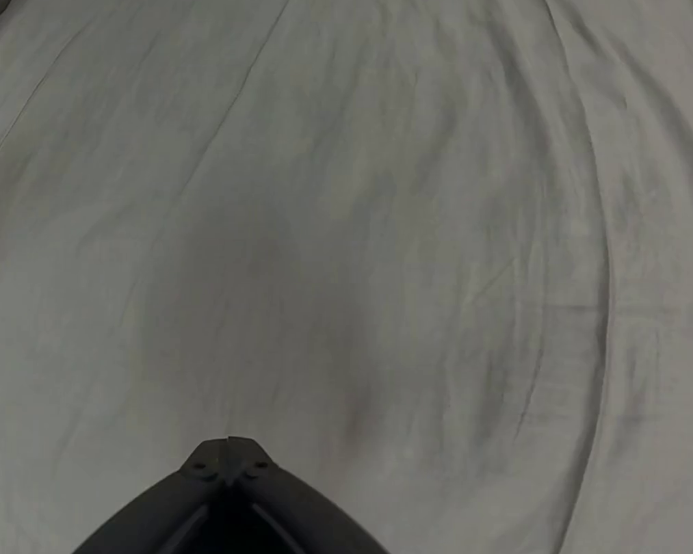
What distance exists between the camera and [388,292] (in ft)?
0.550

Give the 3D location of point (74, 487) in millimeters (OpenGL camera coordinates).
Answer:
(-122, -104, -135)

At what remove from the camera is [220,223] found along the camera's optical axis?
0.620 ft

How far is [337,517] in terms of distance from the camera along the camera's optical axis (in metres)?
0.065

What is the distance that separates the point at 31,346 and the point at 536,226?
0.274 metres

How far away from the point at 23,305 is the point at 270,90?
21.0 cm

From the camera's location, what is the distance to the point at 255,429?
5.78 inches

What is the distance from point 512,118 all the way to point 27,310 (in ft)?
1.007

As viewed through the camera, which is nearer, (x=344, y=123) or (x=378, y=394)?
(x=378, y=394)

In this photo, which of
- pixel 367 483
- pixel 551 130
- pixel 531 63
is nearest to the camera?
pixel 367 483

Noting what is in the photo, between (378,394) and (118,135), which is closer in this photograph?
(378,394)

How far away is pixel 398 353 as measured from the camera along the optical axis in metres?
0.157

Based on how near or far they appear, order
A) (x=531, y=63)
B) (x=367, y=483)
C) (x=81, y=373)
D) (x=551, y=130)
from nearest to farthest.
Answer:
1. (x=367, y=483)
2. (x=81, y=373)
3. (x=551, y=130)
4. (x=531, y=63)

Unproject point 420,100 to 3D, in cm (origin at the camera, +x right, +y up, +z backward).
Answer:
(4.8, 9.9, -21.2)

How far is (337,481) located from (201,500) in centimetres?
8.4

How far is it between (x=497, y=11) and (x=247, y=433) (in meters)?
0.329

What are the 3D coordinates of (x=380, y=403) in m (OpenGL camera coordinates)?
(0.015, -0.049, -0.149)

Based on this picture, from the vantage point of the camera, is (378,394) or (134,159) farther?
(134,159)

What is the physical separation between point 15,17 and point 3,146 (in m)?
0.564

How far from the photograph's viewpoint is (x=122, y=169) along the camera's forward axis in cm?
21.4

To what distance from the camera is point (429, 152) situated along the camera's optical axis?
196mm

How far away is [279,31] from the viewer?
0.257 meters

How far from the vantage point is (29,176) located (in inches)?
8.92
